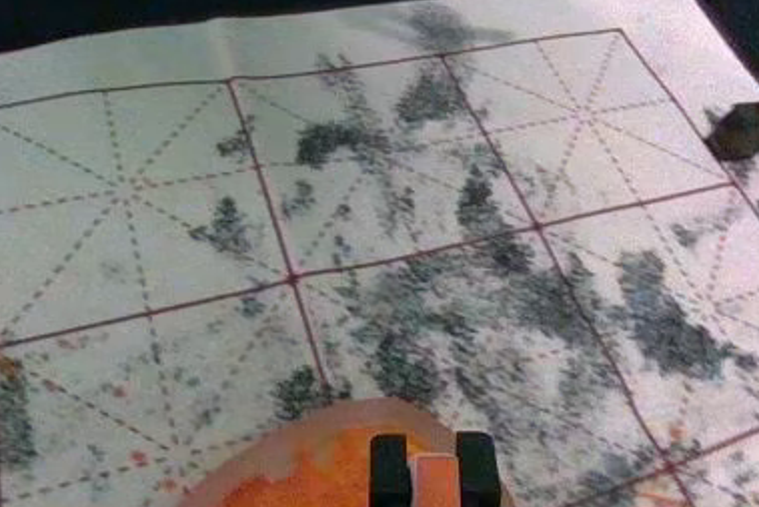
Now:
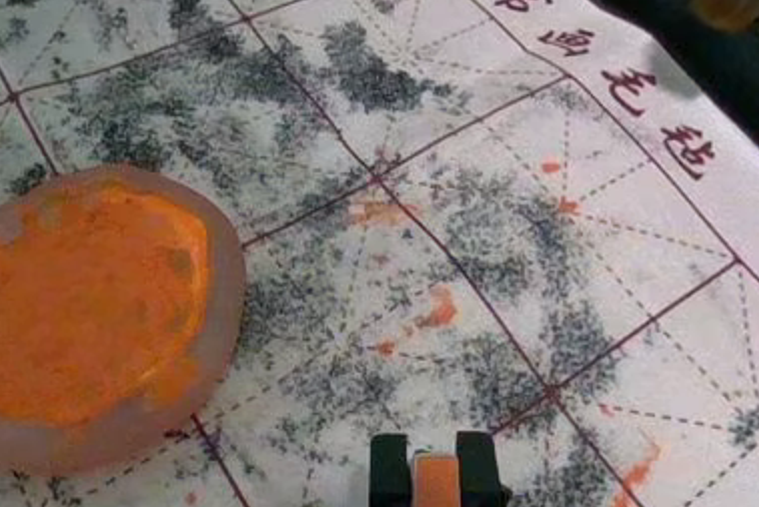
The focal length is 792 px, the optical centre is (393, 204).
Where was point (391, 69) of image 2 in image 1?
[690, 321]
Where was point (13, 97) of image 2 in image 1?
[292, 279]
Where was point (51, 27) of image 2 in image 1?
[336, 198]
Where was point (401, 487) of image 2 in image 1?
on the gripper
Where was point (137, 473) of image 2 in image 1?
out of view
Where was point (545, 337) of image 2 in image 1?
out of view
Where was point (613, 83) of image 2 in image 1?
out of view
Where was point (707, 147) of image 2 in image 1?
out of view
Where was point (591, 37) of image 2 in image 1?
out of view
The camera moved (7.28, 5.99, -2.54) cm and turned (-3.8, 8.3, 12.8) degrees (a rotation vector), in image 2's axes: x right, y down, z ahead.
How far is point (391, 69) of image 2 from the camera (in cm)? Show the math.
Same point in image 1: (690, 321)
Lens distortion: small
With the camera's turn undone = (690, 321) rotated by (3.8, -8.3, -12.8) degrees = (576, 211)
Disparity in x = 576 - 391 = 185 px
Pixels from centre = 576 - 393 = 183 px
Depth = (focal length * move right - pixels from centre * move ahead) / disparity = (792 * 7.28 - 183 * (-2.54)) / 185 = (5765.76 - (-464.82)) / 185 = 6230.58 / 185 = 33.7 cm
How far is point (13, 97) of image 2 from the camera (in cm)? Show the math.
Same point in image 1: (292, 279)
Lens distortion: small
With the camera's turn undone = (292, 279) rotated by (3.8, -8.3, -12.8) degrees = (188, 262)
Disparity in x = 188 - 13 = 175 px
Pixels from centre = 188 - 393 = -205 px
Depth = (focal length * move right - pixels from centre * move ahead) / disparity = (792 * 7.28 - (-205) * (-2.54)) / 175 = (5765.76 - 520.7) / 175 = 5245.06 / 175 = 30.0 cm
